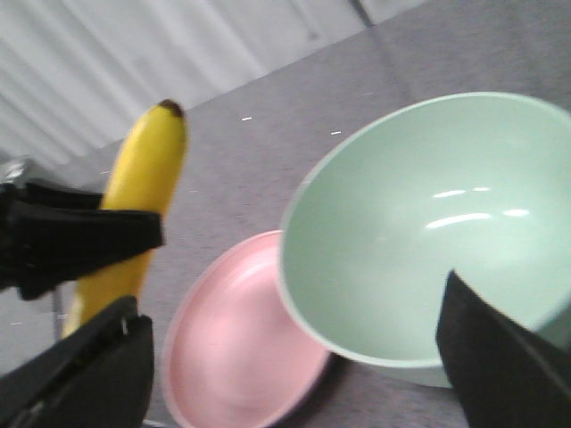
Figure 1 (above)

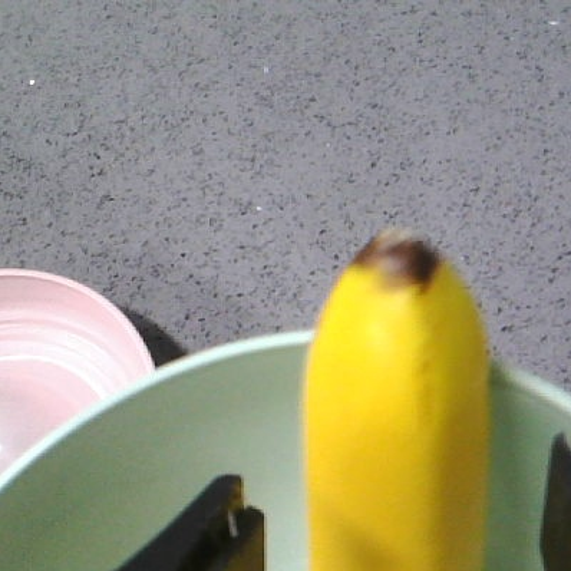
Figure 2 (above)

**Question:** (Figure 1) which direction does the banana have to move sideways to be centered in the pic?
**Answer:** Right

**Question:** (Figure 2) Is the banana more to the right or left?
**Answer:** Right

